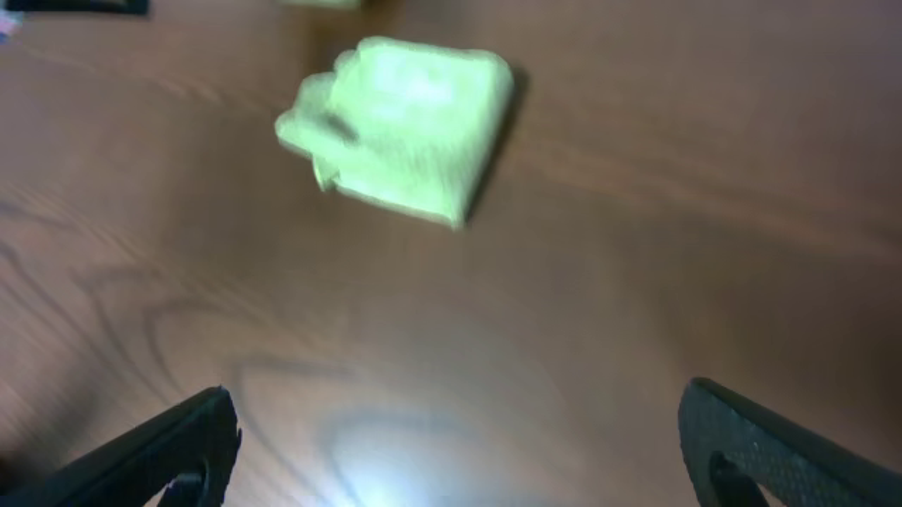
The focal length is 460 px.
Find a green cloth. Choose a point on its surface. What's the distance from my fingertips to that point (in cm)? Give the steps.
Where the fingertips would meet: pixel (445, 419), depth ≈ 9.5 cm
Green cloth: pixel (392, 120), depth ≈ 34.6 cm
Forward = object depth - fingertip depth = 34.6 - 9.5 = 25.1 cm
Right of the fingertips ≈ -4.1 cm
Down from the fingertips ≈ -13.4 cm
Total distance = sqrt(forward^2 + right^2 + down^2) = sqrt(25.1^2 + (-4.1)^2 + (-13.4)^2) = 28.7 cm
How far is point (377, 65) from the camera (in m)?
0.36
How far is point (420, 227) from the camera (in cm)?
34.9
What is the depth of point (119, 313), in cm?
40.5
